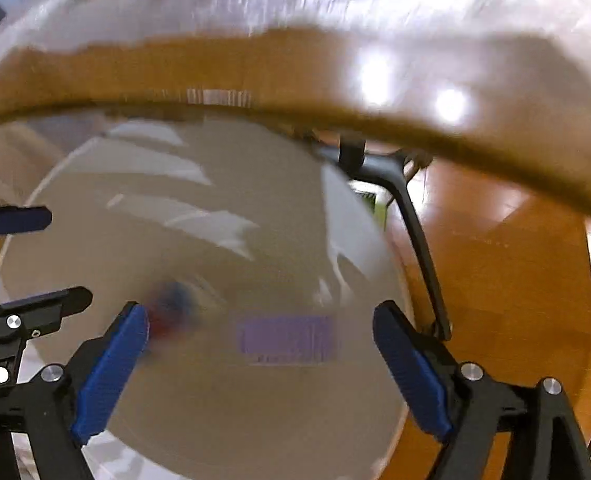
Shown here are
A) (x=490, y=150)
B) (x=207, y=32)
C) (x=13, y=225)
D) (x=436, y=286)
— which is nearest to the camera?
(x=490, y=150)

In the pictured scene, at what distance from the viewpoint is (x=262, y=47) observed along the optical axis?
0.081 metres

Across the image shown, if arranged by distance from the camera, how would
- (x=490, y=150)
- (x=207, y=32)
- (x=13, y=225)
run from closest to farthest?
1. (x=490, y=150)
2. (x=207, y=32)
3. (x=13, y=225)

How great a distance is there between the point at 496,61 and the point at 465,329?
952 millimetres

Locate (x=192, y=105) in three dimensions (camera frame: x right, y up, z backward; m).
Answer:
(-0.029, 0.038, -0.082)

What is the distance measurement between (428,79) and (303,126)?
3.6 cm

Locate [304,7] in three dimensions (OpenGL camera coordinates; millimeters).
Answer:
(5, 76, -85)

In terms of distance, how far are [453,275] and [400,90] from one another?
3.135 ft

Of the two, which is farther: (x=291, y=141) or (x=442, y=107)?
(x=291, y=141)

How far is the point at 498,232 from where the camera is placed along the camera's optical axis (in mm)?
916

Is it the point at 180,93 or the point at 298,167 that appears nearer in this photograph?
the point at 180,93

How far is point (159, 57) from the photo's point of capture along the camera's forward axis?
0.287 ft

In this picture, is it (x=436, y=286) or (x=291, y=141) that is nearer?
(x=291, y=141)

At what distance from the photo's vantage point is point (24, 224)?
152 mm

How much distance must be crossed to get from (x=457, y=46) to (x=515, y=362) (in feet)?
3.476

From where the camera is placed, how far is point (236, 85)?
0.078 meters

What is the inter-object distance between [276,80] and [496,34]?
76 millimetres

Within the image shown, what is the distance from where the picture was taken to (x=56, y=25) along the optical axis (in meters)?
0.121

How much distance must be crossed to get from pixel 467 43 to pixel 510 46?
0.017 meters

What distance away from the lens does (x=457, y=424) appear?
2.23 inches

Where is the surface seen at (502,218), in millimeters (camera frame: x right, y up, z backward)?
(706, 62, -930)

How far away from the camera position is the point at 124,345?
3.37 inches

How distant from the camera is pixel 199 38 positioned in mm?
87
